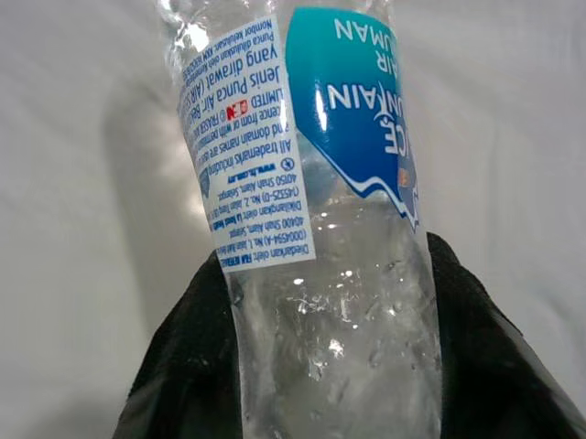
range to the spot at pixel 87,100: 6 inches
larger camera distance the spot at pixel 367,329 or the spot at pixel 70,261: the spot at pixel 70,261
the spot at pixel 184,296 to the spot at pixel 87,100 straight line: 5 inches
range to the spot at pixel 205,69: 3 inches
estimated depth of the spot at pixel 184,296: 3 inches
